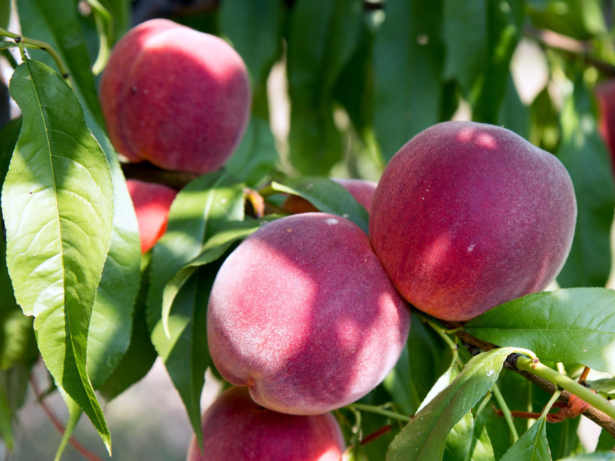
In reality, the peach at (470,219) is three inches wide.
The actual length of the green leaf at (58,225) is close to five inches.
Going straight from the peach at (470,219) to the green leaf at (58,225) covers six inches.
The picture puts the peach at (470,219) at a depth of twelve inches.
